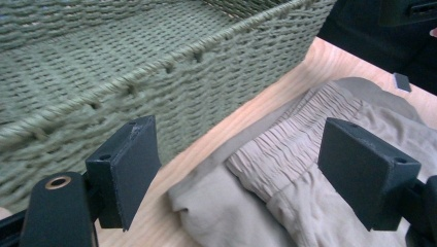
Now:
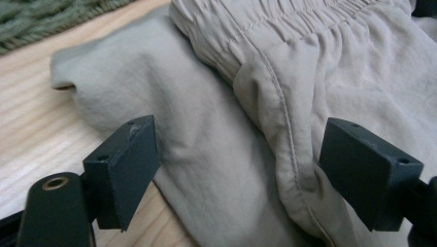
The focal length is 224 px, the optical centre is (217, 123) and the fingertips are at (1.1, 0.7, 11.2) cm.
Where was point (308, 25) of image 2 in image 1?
[302, 165]
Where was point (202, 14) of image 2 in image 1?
[247, 170]
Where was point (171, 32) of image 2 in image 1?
[228, 173]
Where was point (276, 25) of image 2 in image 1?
[285, 172]
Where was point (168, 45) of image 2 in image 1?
[228, 182]
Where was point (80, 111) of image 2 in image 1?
[185, 223]
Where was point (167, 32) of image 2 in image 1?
[226, 173]
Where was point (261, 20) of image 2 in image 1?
[277, 170]
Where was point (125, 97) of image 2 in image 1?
[210, 217]
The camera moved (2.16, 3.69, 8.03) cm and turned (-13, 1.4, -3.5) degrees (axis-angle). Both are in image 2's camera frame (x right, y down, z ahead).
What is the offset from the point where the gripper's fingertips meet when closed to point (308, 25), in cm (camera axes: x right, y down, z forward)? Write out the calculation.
In image 1: (302, 165)
Lens distortion: small
With the camera's turn undone = (302, 165) rotated by (13, -1.4, 3.5) degrees = (293, 118)
Parallax in y = 118 - 25 = 93 px
Pixels from centre = 118 - 123 = -5 px
Depth = (focal length × move down - pixels from centre × move ahead) / parallax = (224 × 3.69 - (-5) × 8.03) / 93 = (826.56 - (-40.15)) / 93 = 866.71 / 93 = 9.3 cm
Right of the camera = (x - centre x) × depth / focal length = (308 - 217) × 9.3 / 224 = 3.8 cm
Down from the camera = (y - centre y) × depth / focal length = (25 - 123) × 9.3 / 224 = -4.1 cm
From the fingertips = (right, down, depth) - fingertips = (3.8, -4.1, 9.3) - (1.1, 0.7, 11.2) = (2.7, -4.8, -1.9) cm
Between the fingers? no
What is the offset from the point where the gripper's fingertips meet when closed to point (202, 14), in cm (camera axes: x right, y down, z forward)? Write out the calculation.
In image 1: (247, 170)
Lens distortion: small
With the camera's turn undone = (247, 170) rotated by (13, -1.4, 3.5) degrees = (240, 120)
Parallax in y = 120 - 14 = 106 px
Pixels from centre = 120 - 123 = -3 px
Depth = (focal length × move down - pixels from centre × move ahead) / parallax = (224 × 3.69 - (-3) × 8.03) / 106 = (826.56 - (-24.09)) / 106 = 850.65 / 106 = 8.0 cm
Right of the camera = (x - centre x) × depth / focal length = (202 - 217) × 8.0 / 224 = -0.5 cm
Down from the camera = (y - centre y) × depth / focal length = (14 - 123) × 8.0 / 224 = -3.9 cm
From the fingertips = (right, down, depth) - fingertips = (-0.5, -3.9, 8.0) - (1.1, 0.7, 11.2) = (-1.6, -4.6, -3.2) cm
Between the fingers? no
